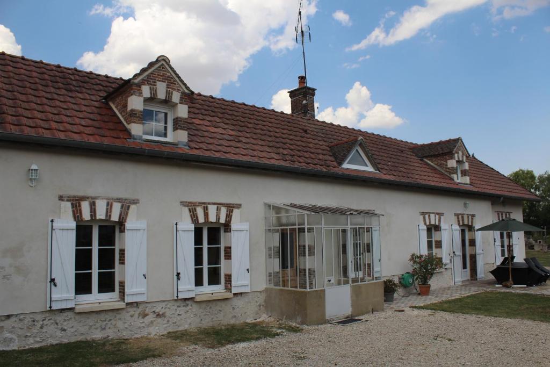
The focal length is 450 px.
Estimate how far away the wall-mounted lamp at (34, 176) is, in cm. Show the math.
Edges: (33, 163), (33, 187)
True size ≈ 38.0 cm
Size in the image = 187 - 163 = 24 px
Distance = focal length × true size / size in the image = 450 × 38.0 / 24 = 712.5 cm
